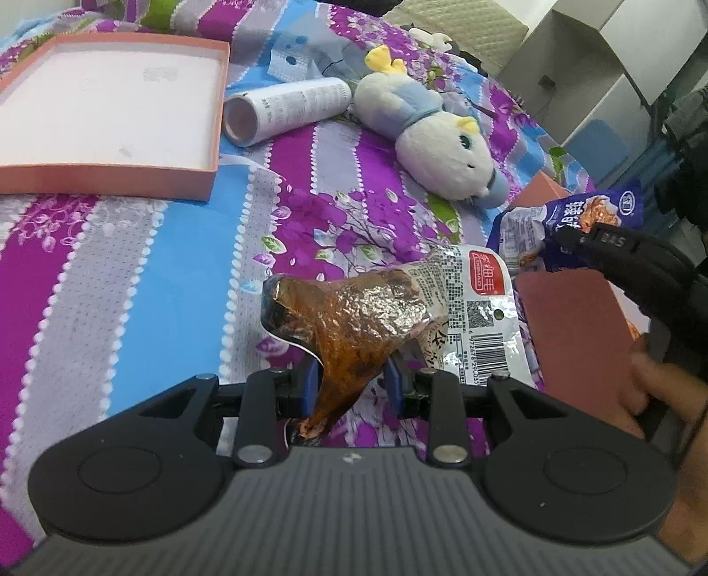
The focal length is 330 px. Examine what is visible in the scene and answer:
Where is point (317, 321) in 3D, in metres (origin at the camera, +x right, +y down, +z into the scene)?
(-0.015, 0.018, 0.140)

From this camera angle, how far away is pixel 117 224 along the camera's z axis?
19.6cm

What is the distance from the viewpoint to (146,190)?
216 millimetres

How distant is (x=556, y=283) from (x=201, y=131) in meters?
0.423

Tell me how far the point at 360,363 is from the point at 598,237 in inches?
6.12

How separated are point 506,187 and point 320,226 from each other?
0.999ft

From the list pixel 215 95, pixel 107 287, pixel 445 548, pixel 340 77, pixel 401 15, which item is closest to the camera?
pixel 445 548

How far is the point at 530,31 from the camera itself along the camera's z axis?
143.1 cm

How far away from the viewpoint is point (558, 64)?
1.577 meters

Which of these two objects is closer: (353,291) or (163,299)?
(353,291)

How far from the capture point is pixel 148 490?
0.138 feet

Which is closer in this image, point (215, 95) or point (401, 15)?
point (215, 95)

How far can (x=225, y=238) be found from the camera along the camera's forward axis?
239mm

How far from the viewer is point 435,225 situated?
1.278ft

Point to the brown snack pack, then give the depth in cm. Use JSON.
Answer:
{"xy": [354, 323], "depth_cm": 14.3}

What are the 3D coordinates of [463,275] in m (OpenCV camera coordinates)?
(0.069, -0.001, 0.199)

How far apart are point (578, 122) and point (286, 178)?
2.102 m

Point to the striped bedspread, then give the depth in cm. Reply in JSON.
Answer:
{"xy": [133, 288], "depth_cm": 17.8}

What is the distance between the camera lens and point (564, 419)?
2.48 inches
